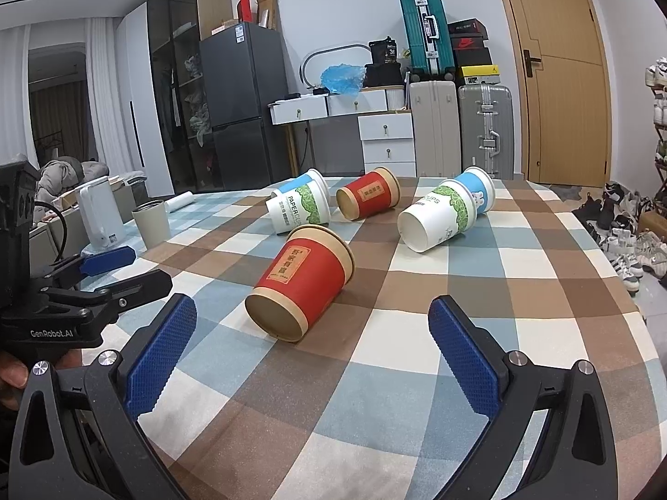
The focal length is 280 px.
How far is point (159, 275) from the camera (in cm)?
16.5
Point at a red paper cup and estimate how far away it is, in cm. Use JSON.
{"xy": [316, 262], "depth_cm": 22.8}
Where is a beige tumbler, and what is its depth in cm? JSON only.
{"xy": [150, 216], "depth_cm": 59.2}
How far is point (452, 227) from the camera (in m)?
0.305
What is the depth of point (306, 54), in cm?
215.7
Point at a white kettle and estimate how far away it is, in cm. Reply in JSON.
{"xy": [98, 208], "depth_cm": 72.1}
